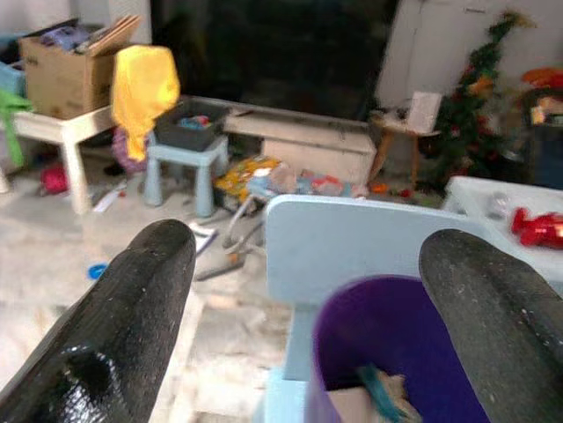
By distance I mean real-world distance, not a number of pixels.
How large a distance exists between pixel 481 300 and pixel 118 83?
1.527 m

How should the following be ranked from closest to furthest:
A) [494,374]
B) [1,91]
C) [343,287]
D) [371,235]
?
1. [494,374]
2. [343,287]
3. [371,235]
4. [1,91]

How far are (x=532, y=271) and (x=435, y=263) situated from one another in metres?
0.021

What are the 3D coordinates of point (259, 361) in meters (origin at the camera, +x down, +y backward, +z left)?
(0.450, -1.052, 0.076)

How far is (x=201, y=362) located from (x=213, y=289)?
29.3 cm

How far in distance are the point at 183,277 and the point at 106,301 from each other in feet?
0.099

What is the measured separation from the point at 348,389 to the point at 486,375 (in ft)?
1.792

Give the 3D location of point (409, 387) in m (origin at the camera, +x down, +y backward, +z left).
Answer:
(0.287, -0.574, -0.200)

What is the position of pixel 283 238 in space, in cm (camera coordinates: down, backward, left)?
(4.8, -59.0, 0.3)

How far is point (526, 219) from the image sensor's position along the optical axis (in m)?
0.905

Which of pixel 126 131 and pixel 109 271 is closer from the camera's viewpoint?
pixel 109 271

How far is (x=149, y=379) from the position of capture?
68mm

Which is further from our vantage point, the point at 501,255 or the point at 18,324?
the point at 18,324

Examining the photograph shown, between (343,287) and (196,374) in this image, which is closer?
(343,287)

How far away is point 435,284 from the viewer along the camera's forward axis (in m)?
0.092

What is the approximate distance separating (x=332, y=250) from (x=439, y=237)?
509 millimetres

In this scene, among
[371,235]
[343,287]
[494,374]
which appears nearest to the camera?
[494,374]

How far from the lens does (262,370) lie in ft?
3.371

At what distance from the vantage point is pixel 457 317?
82 millimetres

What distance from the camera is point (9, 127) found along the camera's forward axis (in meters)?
1.376

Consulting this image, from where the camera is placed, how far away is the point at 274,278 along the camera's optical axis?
618mm

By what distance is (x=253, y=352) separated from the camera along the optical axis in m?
1.078

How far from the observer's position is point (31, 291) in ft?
3.833
